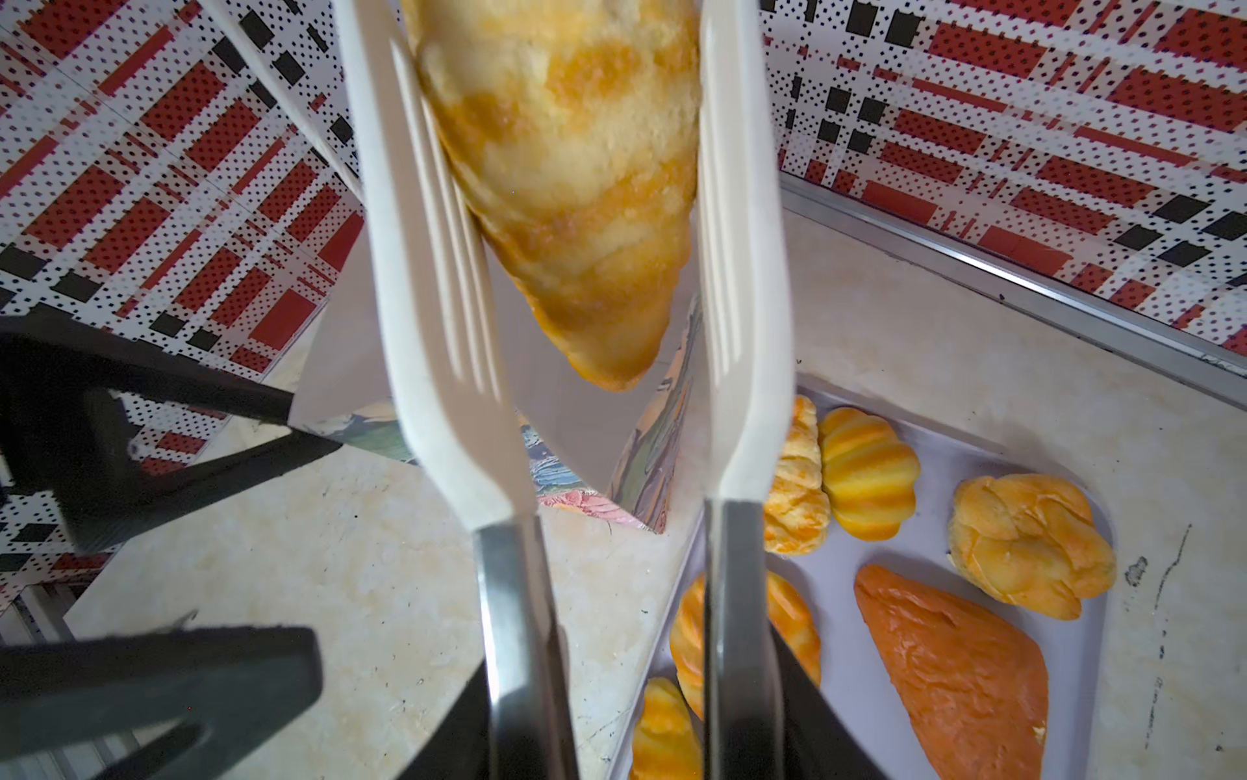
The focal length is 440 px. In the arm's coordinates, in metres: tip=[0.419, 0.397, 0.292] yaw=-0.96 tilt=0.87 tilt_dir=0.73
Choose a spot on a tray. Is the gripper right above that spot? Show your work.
Tray: at (859, 691)
Spot straight below the gripper: (676, 591)
Error right in the image ~ 0.125 m
Error up in the image ~ -0.060 m
Image right, in the arm's axes = (cos(yaw), sin(yaw)) = (cos(-0.96), sin(-0.96)) = (0.574, -0.819)
Image up, in the arm's axes = (-sin(yaw), cos(yaw)) = (0.819, 0.574)
Move = error right * image right + error up * image up = 0.125 * (0.574, -0.819) + (-0.060) * (0.819, 0.574) = (0.023, -0.137) m
New position = tip + move = (0.419, 0.397) + (0.023, -0.137) = (0.442, 0.260) m
Length of the move = sqrt(0.023**2 + (-0.137)**2) = 0.139 m
Lined up (within 0.02 m)? 0.139 >= 0.02, so no
